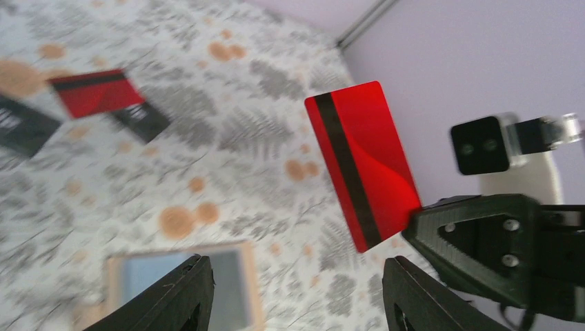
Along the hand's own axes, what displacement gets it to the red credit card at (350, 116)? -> 28 millimeters to the right; 26 millimeters up; 87 millimeters forward
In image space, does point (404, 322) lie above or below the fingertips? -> Below
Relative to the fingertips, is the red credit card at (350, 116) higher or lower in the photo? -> Higher
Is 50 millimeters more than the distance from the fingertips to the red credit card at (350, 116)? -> No
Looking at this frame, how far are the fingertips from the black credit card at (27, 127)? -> 338 millimeters
